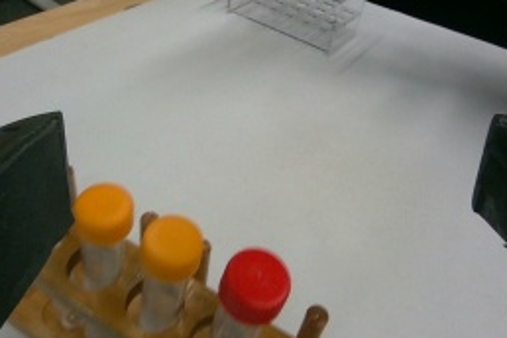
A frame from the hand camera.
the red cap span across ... 0.8 inches
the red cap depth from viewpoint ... 4.9 inches
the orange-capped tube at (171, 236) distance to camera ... 5.7 inches
